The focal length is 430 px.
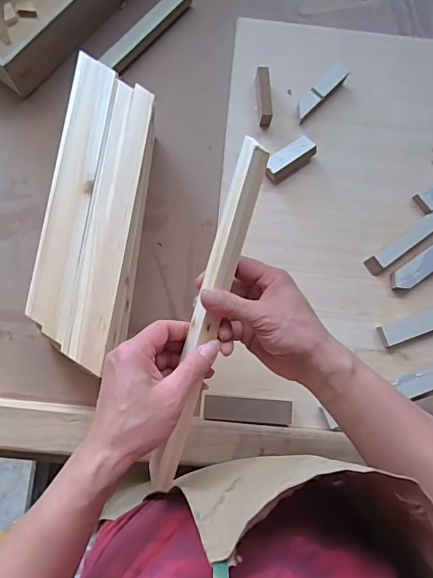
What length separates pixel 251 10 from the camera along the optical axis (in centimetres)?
67.7

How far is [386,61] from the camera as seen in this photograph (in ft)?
2.165

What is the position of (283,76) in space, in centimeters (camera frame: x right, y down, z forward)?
(9.8, -31.2, 63.8)

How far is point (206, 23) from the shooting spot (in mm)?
668

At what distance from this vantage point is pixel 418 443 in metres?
0.378

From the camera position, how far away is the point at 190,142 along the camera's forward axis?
0.636m

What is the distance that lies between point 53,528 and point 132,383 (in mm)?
122

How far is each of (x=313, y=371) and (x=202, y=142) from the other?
0.391m

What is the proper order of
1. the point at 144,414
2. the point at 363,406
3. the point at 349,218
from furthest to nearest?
the point at 349,218 → the point at 363,406 → the point at 144,414

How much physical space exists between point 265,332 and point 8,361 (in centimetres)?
37.2

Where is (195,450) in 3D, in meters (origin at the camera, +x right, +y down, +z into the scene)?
(-0.026, 0.193, 0.518)

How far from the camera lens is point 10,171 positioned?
0.613 meters

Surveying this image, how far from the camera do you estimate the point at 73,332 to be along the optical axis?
1.608 feet

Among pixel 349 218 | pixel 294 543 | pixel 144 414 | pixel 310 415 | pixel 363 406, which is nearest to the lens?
pixel 294 543

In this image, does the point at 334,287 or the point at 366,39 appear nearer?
the point at 334,287

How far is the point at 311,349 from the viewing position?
394mm

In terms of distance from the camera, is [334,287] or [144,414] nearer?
[144,414]

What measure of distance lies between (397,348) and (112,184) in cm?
43.1

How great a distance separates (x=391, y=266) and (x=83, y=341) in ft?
1.355

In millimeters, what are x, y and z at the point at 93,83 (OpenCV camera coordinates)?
(-155, -258, 545)

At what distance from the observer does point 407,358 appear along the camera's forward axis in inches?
22.91

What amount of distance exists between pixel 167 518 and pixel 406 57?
27.96 inches

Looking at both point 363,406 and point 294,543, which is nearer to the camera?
point 294,543
